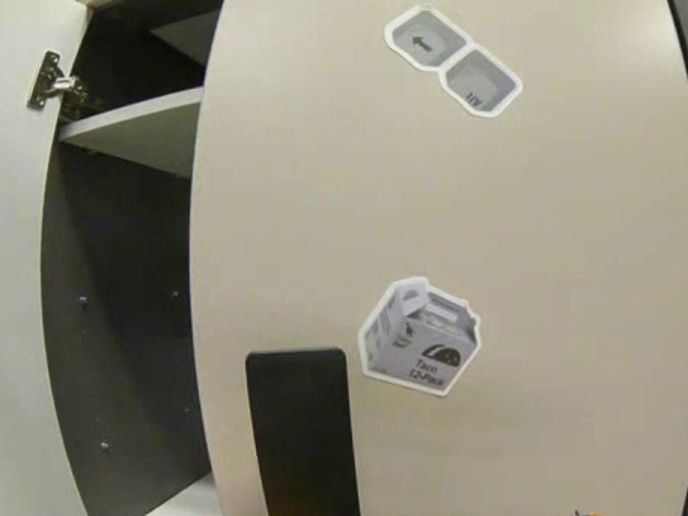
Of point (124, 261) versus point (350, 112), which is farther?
point (124, 261)

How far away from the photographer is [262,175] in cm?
26.6

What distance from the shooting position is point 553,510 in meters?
0.221

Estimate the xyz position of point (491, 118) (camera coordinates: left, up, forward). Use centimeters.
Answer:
(-7.6, 8.8, 24.4)

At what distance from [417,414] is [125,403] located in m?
0.351

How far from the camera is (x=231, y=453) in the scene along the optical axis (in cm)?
25.8

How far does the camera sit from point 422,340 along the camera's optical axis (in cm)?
24.2

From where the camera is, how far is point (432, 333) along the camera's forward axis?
0.241 m

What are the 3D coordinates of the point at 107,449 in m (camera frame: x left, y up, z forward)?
(0.246, -0.199, 0.404)

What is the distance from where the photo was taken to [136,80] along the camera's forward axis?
1.524 ft

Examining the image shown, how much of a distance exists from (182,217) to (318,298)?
40.2 cm

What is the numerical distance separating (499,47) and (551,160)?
0.085 metres

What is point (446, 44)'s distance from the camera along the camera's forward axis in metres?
0.252

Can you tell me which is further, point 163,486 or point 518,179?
point 163,486

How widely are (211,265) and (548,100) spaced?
0.214 m

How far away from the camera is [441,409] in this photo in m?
0.238
